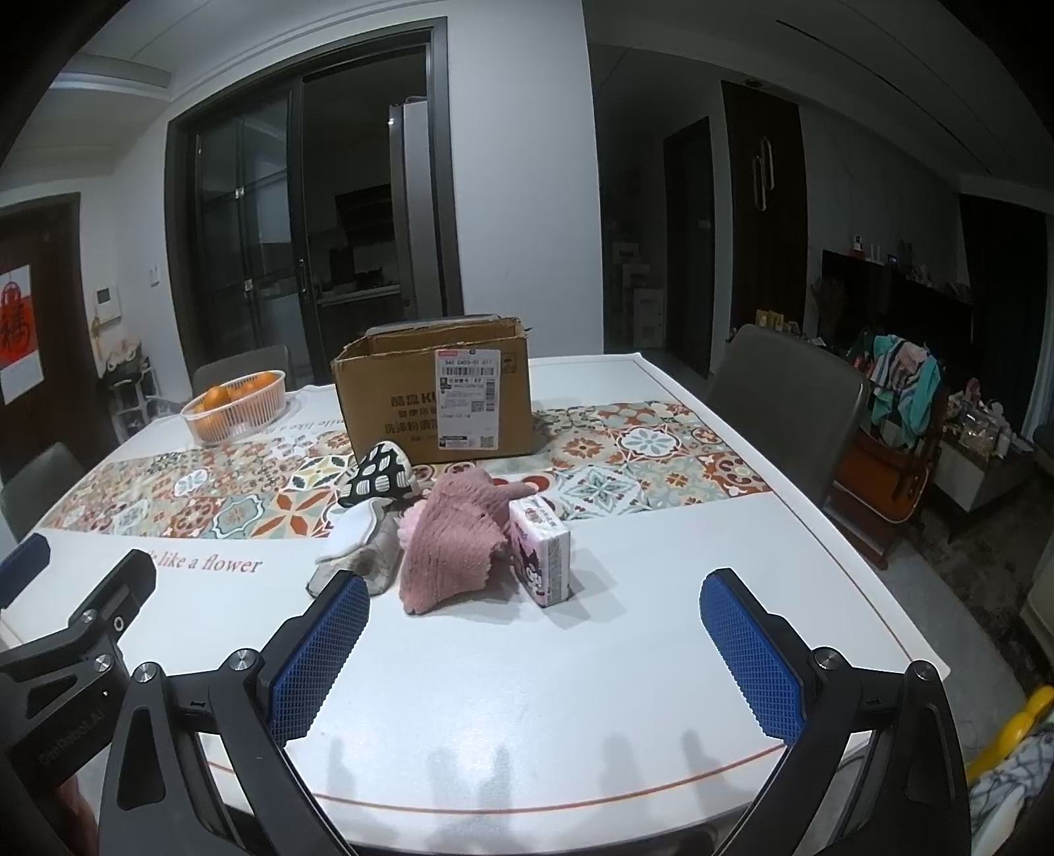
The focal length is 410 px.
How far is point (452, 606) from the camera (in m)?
0.30
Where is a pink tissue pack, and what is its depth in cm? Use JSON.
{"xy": [539, 536], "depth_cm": 26.5}
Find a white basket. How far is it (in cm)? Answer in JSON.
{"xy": [224, 423], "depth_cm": 60.9}
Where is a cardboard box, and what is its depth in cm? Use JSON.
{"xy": [444, 390], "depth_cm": 45.4}
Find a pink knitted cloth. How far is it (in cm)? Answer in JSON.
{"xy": [459, 533], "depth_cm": 28.8}
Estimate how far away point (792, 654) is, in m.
0.06
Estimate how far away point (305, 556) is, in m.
0.35
